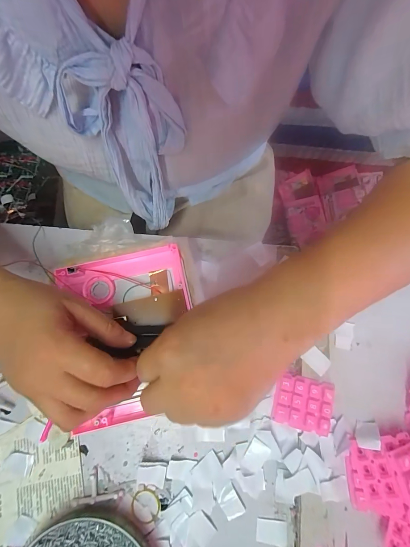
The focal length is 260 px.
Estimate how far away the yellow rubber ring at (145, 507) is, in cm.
26.7
